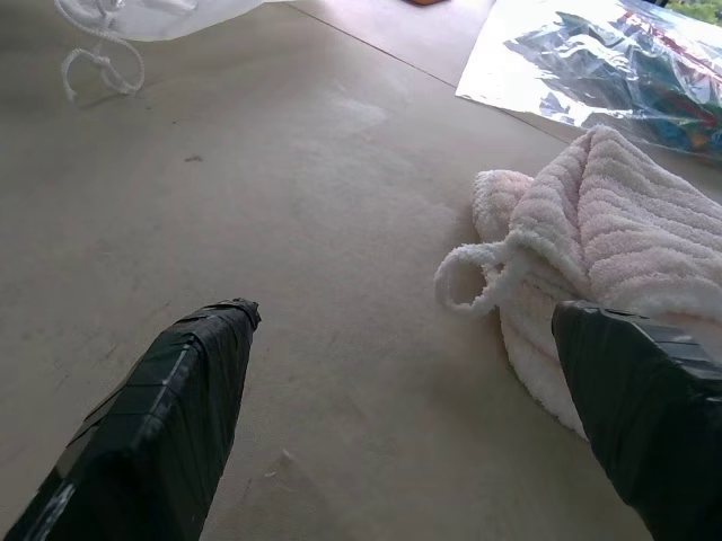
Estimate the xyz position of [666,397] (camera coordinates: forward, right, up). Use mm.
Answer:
(66, 46, -19)

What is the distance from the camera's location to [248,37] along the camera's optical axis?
0.309 m

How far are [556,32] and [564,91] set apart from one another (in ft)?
0.268

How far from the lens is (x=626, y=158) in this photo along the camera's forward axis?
0.171 meters

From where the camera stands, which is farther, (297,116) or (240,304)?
(297,116)

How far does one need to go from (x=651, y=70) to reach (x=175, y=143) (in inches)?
14.14

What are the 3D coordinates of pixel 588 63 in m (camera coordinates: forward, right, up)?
(0.356, 0.189, 0.167)

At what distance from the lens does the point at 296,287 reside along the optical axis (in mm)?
165

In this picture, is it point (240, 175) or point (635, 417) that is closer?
point (635, 417)

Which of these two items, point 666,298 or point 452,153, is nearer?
point 666,298

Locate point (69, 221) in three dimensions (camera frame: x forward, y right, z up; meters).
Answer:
(0.166, -0.107, 0.018)

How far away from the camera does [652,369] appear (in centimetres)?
6.9

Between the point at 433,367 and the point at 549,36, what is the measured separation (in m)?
0.360

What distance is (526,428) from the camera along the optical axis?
0.138m

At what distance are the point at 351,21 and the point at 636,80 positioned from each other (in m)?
0.230

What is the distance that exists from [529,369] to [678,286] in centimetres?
5.1

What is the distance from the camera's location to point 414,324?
6.37 inches

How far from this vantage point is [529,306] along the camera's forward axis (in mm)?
149

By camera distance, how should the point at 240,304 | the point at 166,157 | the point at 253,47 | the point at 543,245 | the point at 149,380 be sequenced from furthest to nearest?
the point at 253,47 → the point at 166,157 → the point at 543,245 → the point at 240,304 → the point at 149,380

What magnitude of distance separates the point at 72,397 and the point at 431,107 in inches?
10.03

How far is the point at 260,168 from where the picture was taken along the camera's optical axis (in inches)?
8.31

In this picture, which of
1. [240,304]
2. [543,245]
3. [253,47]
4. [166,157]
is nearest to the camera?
[240,304]

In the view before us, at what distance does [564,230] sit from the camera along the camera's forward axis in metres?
0.141
